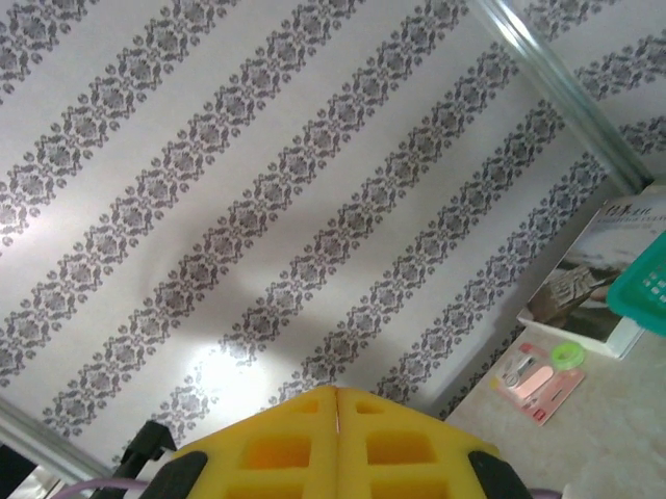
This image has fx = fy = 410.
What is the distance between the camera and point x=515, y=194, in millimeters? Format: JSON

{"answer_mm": 745}

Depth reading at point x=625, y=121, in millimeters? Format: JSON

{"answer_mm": 695}

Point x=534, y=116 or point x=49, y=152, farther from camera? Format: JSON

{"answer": "point x=534, y=116"}

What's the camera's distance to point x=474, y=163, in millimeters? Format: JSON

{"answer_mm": 724}

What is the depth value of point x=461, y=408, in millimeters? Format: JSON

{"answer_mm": 685}

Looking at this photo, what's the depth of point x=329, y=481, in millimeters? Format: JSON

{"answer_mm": 56}

